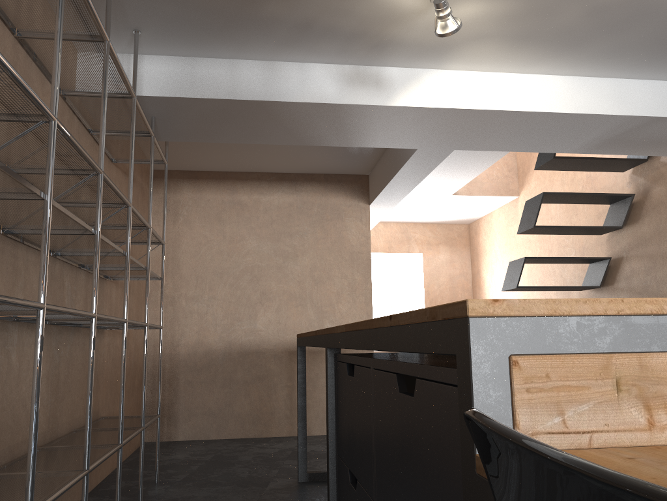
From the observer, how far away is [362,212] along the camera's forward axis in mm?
5891

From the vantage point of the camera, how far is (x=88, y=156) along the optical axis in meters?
2.11

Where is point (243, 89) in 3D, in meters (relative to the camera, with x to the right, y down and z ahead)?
(-0.52, -0.91, 3.31)

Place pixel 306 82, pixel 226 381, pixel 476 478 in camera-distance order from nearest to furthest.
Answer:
1. pixel 476 478
2. pixel 306 82
3. pixel 226 381

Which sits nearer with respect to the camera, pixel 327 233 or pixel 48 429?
pixel 48 429

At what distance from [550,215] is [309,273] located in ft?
8.88

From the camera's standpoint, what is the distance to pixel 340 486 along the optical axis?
2.08m

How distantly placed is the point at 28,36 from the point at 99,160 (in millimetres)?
600

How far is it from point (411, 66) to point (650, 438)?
298 cm

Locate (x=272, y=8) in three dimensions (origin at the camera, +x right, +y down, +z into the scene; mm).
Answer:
(-299, -1178, 2832)

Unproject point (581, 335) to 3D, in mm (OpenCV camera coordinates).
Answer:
(347, 121, 808)

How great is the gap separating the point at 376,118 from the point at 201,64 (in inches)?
43.1

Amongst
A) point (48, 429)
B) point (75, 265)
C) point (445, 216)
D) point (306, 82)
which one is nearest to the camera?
point (48, 429)

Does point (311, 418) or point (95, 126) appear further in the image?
point (311, 418)

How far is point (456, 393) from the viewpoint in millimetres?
908

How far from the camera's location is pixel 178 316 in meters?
5.48

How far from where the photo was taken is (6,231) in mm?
2224

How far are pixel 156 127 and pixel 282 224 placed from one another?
222 cm

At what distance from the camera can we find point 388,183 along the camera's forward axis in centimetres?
511

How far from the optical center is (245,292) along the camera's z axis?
560cm

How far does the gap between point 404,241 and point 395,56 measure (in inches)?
204

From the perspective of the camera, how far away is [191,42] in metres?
3.13
